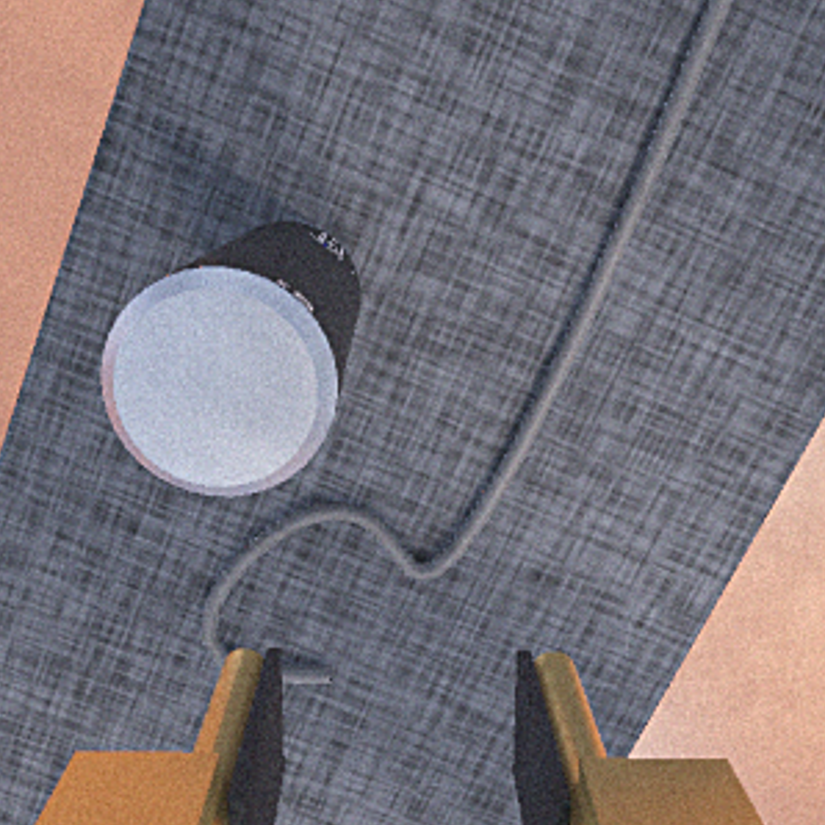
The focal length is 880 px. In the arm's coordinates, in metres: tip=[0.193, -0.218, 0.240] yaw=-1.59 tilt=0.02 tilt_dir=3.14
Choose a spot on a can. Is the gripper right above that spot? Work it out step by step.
Can: at (236, 361)
Spot straight below the gripper: (398, 373)
Error right in the picture ≈ -0.035 m
Error up in the picture ≈ 0.037 m
Picture right, in the arm's axes = (cos(yaw), sin(yaw)) = (cos(-1.59), sin(-1.59)) = (-0.019, -1.000)
Picture up, in the arm's axes = (-sin(yaw), cos(yaw)) = (1.000, -0.019)
Move = error right × picture right + error up × picture up = -0.035 × (-0.019, -1.000) + 0.037 × (1.000, -0.019) = (0.038, 0.034) m
New position = tip + move = (0.193, -0.218) + (0.038, 0.034) = (0.231, -0.184) m
Distance to move = √(0.038² + 0.034²) = 0.051 m
Lined up (within 0.02 m)? 0.051 ≥ 0.02, so no
